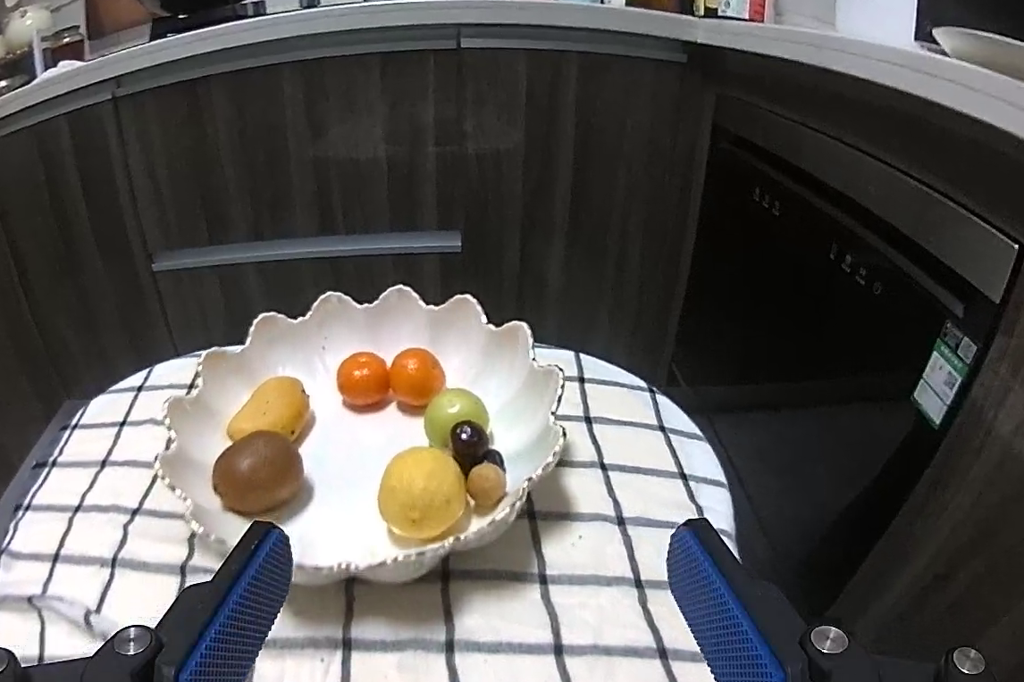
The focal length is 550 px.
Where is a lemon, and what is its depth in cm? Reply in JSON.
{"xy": [423, 483], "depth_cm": 31.9}
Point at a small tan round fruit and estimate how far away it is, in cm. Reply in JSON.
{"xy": [487, 478], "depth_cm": 34.1}
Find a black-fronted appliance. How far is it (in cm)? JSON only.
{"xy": [844, 294], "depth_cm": 49.0}
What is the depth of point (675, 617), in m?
0.30
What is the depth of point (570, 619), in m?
0.30
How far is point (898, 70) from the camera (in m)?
0.31
